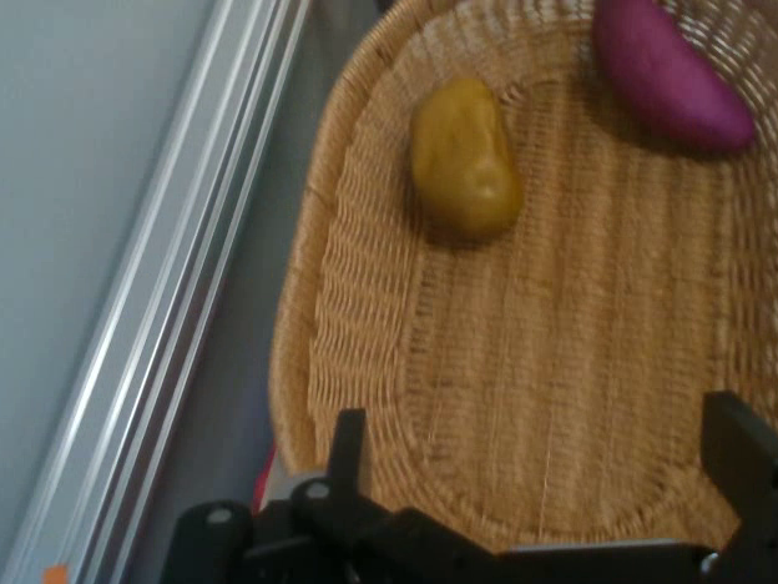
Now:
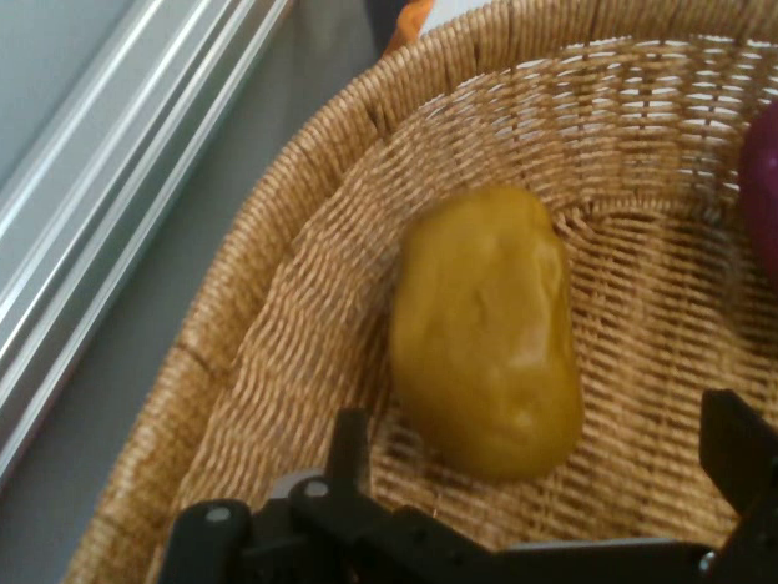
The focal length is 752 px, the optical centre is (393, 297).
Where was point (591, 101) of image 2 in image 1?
[507, 19]
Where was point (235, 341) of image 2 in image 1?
[333, 187]
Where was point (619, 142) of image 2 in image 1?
[530, 40]
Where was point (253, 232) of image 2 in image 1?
[331, 129]
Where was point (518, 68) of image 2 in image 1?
[457, 9]
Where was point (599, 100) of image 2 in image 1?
[511, 17]
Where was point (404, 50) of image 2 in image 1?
[388, 12]
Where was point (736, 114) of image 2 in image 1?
[591, 8]
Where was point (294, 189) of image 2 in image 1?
[346, 102]
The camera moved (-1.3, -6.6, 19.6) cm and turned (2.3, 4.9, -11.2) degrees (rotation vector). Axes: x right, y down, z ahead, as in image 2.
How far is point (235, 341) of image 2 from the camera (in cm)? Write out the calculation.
Same point in image 1: (333, 187)
Lens distortion: small
Corrected for the turn = (333, 187) rotated by (-2.3, -4.9, 11.2) degrees = (288, 201)
Disparity in y = 201 - 341 = -140 px
Pixels from centre = 201 - 297 = -96 px
Depth = (focal length · move down - pixels from centre · move ahead) / disparity = (752 · (-6.6) - (-96) · 19.6) / (-140) = (-4963.2 - (-1881.6)) / (-140) = -3081.6 / (-140) = 22.0 cm
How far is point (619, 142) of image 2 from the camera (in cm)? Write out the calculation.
Same point in image 1: (530, 40)
Lens distortion: small
Corrected for the turn = (530, 40) rotated by (-2.3, -4.9, 11.2) degrees = (507, 101)
Disparity in x = 507 - 619 = -112 px
Pixels from centre = 507 - 393 = 114 px
Depth = (focal length · move right - pixels from centre · move ahead) / disparity = (752 · (-1.3) - 114 · 19.6) / (-112) = (-977.6 - 2234.4) / (-112) = -3212 / (-112) = 28.7 cm
